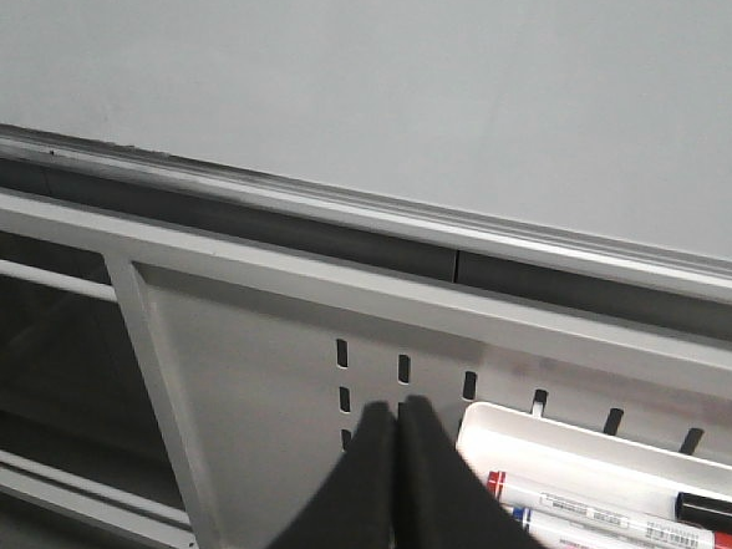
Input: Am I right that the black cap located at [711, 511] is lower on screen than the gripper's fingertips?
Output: Yes.
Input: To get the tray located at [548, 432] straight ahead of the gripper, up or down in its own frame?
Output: Move the gripper down.
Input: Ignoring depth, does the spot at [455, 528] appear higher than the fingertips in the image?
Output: No.
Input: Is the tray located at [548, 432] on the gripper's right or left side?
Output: Confirmed: right.
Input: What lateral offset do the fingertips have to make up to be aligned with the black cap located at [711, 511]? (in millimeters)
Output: Just about 165 mm right.
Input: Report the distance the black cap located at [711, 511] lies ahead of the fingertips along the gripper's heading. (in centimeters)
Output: 16.1 cm.
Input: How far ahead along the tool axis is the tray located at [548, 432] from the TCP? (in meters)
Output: 0.202 m along the approach axis.
